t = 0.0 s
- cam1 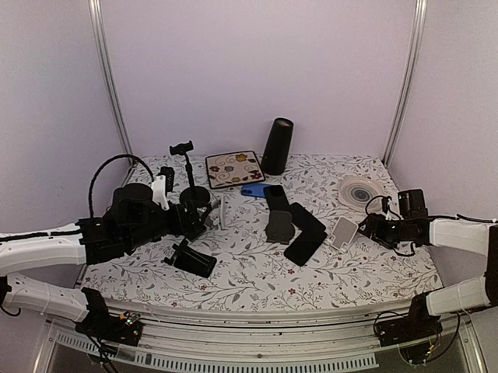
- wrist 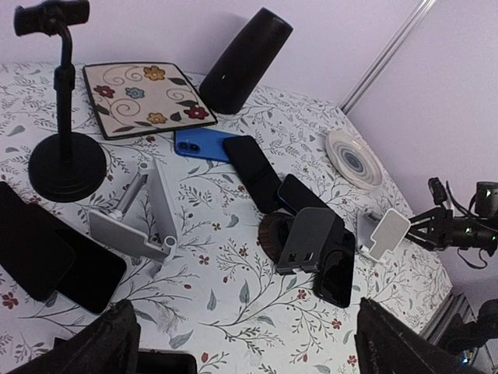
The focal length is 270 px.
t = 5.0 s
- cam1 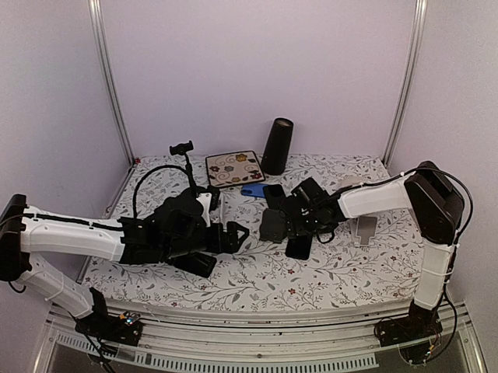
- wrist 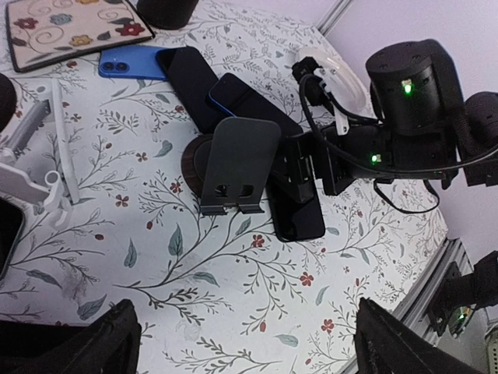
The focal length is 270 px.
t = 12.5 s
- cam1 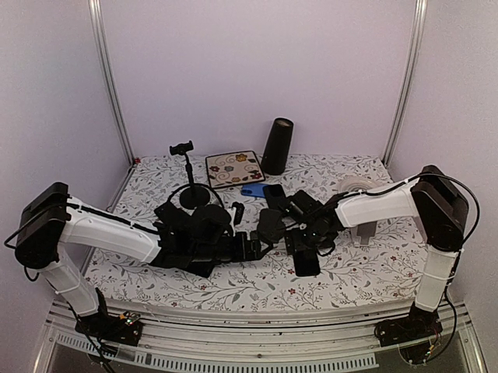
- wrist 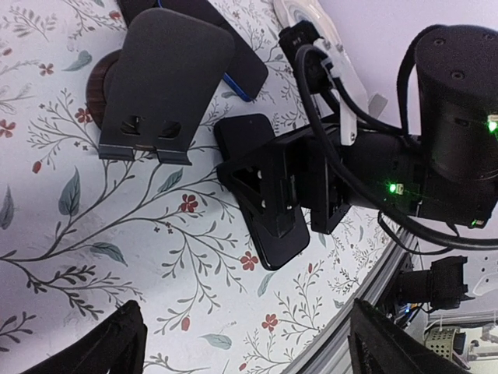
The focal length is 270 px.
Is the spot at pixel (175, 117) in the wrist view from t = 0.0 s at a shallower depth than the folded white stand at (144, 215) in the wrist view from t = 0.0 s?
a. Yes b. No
b.
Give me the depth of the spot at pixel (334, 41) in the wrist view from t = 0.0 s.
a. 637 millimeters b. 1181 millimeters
a.
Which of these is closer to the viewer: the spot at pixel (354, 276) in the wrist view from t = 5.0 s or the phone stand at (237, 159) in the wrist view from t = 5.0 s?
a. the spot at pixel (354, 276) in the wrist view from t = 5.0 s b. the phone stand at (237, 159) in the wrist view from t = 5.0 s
b.
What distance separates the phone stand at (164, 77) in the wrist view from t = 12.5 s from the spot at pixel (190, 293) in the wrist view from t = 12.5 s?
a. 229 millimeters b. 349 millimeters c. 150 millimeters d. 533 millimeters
c.
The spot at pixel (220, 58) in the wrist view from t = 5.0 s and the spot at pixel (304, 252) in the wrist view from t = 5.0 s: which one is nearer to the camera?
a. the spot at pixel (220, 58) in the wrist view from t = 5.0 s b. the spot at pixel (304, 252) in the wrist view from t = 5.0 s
b.
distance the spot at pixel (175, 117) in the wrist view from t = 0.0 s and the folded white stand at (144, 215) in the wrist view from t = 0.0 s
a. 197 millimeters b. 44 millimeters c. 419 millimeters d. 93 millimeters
a.
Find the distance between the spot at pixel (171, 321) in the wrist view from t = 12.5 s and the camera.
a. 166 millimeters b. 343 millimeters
a.
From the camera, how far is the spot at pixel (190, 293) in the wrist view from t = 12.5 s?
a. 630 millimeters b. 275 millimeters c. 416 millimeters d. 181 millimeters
d.
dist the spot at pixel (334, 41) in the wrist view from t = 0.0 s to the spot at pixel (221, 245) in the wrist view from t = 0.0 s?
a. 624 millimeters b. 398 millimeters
a.
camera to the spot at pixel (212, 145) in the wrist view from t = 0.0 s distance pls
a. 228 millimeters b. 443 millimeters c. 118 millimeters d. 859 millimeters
b.
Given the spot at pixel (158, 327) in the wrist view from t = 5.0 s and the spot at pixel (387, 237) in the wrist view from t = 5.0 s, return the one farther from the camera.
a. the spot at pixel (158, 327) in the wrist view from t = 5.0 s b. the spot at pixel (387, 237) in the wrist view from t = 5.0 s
b.
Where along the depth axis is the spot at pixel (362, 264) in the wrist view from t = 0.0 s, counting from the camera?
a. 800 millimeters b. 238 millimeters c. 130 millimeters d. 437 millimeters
d.
